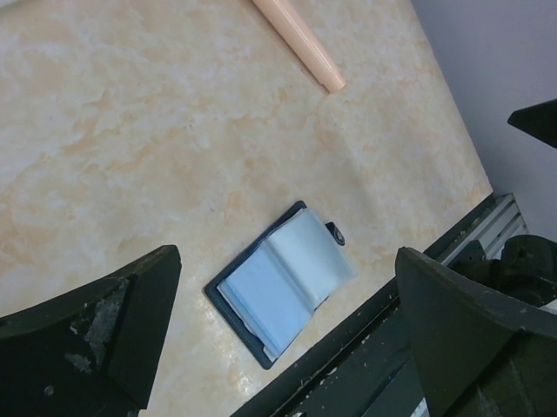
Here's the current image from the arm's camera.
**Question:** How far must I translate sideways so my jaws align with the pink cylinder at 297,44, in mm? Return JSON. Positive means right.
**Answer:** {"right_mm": 15}

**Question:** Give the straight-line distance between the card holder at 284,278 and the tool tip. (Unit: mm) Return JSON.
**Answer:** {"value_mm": 247}

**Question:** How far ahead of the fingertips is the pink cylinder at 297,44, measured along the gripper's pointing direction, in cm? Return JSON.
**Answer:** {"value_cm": 38.3}

